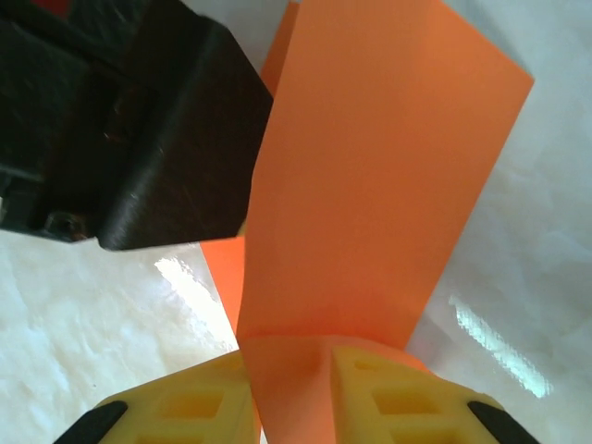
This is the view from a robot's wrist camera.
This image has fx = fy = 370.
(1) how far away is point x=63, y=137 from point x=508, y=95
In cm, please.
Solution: Around 13.0 cm, point to point.
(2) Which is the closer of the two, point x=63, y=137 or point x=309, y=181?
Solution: Point x=63, y=137 is closer to the camera.
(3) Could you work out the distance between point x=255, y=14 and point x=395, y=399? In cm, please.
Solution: Around 14.2 cm.
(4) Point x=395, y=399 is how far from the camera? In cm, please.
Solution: Roughly 7.1 cm from the viewpoint.
